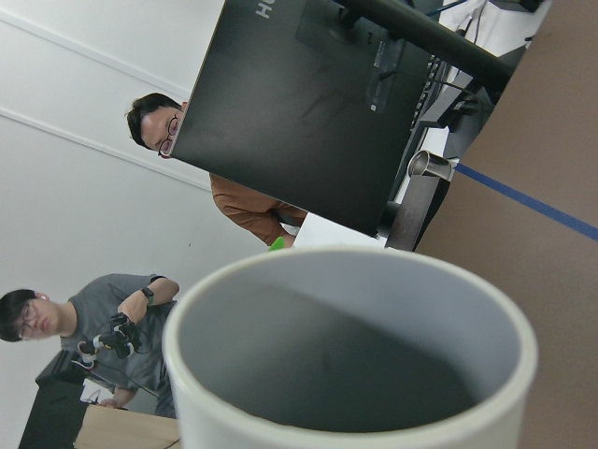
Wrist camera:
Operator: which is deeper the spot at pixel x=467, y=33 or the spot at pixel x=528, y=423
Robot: the spot at pixel x=467, y=33
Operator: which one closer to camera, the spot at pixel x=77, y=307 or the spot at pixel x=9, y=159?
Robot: the spot at pixel x=77, y=307
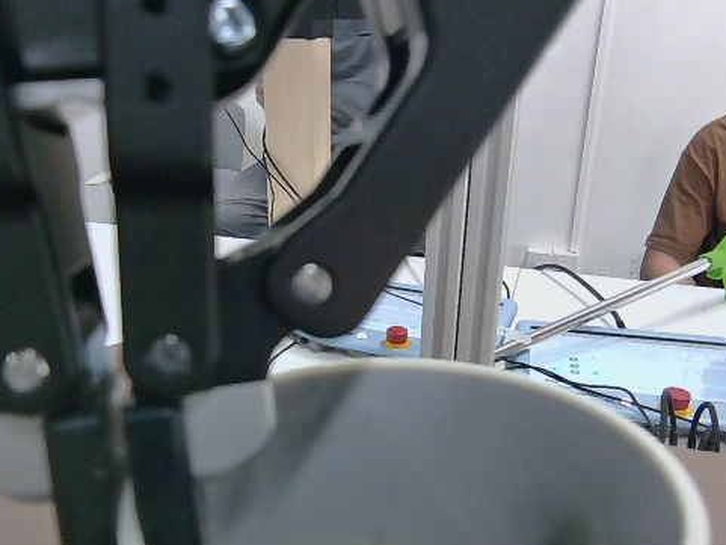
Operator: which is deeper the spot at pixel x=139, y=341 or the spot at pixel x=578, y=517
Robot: the spot at pixel x=578, y=517
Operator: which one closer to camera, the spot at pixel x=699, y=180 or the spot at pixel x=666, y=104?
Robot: the spot at pixel x=699, y=180
